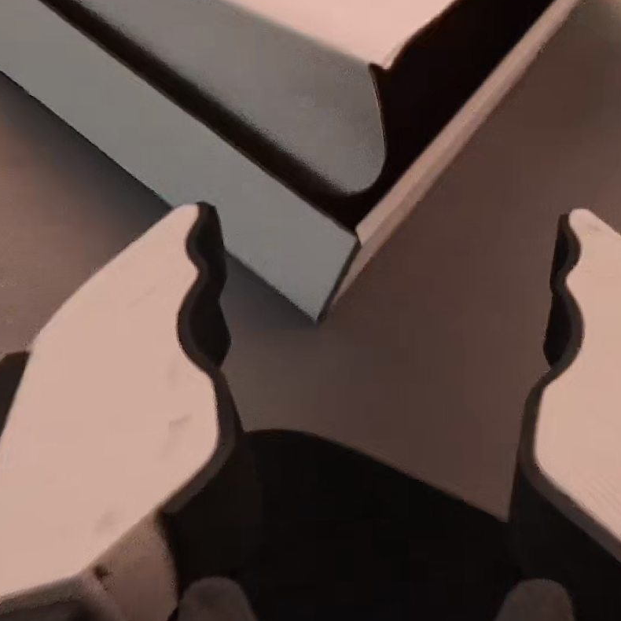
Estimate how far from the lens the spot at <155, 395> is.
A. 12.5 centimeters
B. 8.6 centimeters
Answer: B.
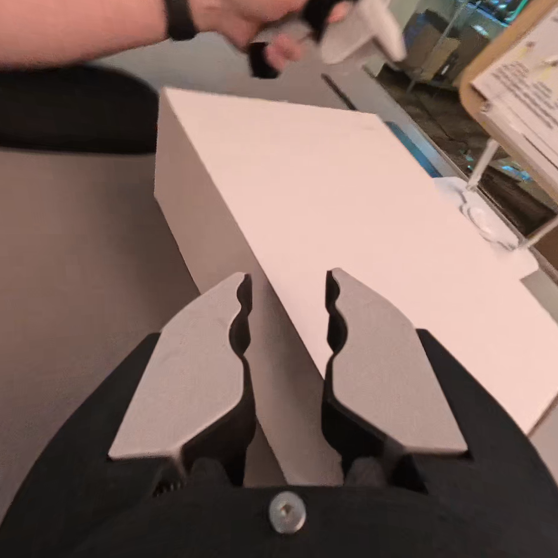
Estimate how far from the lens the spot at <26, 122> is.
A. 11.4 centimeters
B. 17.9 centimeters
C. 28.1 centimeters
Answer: C.
